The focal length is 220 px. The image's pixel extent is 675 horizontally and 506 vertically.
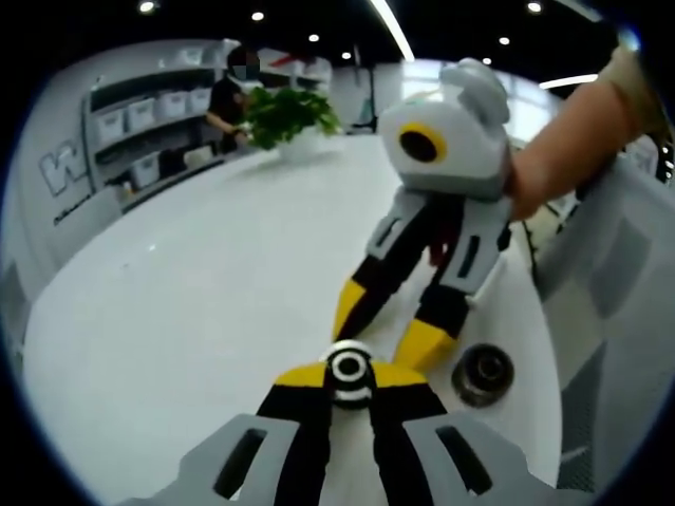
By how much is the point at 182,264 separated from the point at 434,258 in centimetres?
30.8

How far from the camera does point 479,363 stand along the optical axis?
10.6 cm

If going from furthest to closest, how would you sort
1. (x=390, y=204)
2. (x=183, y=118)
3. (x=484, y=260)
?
(x=183, y=118), (x=390, y=204), (x=484, y=260)

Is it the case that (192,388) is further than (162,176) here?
No

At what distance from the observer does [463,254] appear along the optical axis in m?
0.108

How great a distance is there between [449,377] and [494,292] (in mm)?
107

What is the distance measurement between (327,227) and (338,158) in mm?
517

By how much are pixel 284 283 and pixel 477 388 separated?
0.185 metres

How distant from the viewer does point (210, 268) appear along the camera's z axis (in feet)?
0.799

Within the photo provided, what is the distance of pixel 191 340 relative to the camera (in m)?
0.156

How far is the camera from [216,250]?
27.7cm

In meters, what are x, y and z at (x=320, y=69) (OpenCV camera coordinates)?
(-0.339, -3.319, 3.044)

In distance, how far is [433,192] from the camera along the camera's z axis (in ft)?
0.468

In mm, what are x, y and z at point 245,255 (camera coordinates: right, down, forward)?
(-114, 2, 262)

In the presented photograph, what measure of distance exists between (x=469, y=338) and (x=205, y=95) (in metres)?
2.455

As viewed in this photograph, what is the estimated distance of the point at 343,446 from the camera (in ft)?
0.300

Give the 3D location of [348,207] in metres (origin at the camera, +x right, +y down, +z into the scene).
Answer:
(0.017, -0.074, 0.358)

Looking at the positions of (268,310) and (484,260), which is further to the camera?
(268,310)

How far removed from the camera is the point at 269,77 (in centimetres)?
228.2

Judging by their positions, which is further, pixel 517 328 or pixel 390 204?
pixel 390 204

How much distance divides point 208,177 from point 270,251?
2.422ft

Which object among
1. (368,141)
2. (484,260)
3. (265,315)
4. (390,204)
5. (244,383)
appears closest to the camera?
(484,260)

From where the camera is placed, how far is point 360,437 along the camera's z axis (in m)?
0.095
